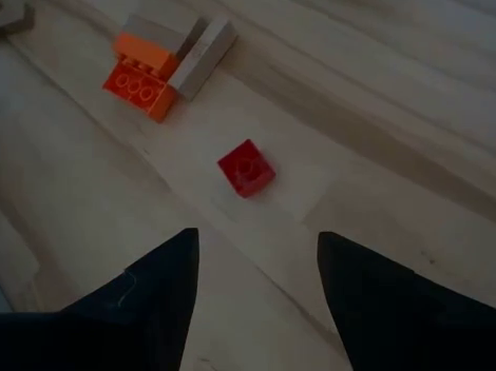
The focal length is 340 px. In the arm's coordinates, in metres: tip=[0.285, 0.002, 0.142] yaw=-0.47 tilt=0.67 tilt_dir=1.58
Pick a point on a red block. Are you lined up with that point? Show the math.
Red block: at (246, 169)
Going straight down, the gripper lands at: (317, 253)
Error right in the picture ≈ -0.046 m
Error up in the picture ≈ 0.063 m
Picture right, in the arm's axes = (cos(yaw), sin(yaw)) = (cos(-0.47), sin(-0.47)) = (0.892, -0.453)
Picture up, in the arm's axes = (-sin(yaw), cos(yaw)) = (0.453, 0.892)
Move = error right * picture right + error up * picture up = -0.046 * (0.892, -0.453) + 0.063 * (0.453, 0.892) = (-0.012, 0.077) m
New position = tip + move = (0.285, 0.002) + (-0.012, 0.077) = (0.273, 0.079) m
Length of the move = sqrt((-0.012)^2 + 0.077^2) = 0.078 m
Lined up (within 0.02 m)? 0.078 >= 0.02, so no
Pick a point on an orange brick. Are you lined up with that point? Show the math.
Orange brick: at (155, 58)
Going straight down, the gripper lands at: (317, 253)
Error right in the picture ≈ -0.126 m
Error up in the picture ≈ 0.168 m
Picture right, in the arm's axes = (cos(yaw), sin(yaw)) = (cos(-0.47), sin(-0.47)) = (0.892, -0.453)
Picture up, in the arm's axes = (-sin(yaw), cos(yaw)) = (0.453, 0.892)
Move = error right * picture right + error up * picture up = -0.126 * (0.892, -0.453) + 0.168 * (0.453, 0.892) = (-0.036, 0.207) m
New position = tip + move = (0.285, 0.002) + (-0.036, 0.207) = (0.249, 0.209) m
Length of the move = sqrt((-0.036)^2 + 0.207^2) = 0.210 m
Lined up (within 0.02 m)? 0.210 >= 0.02, so no
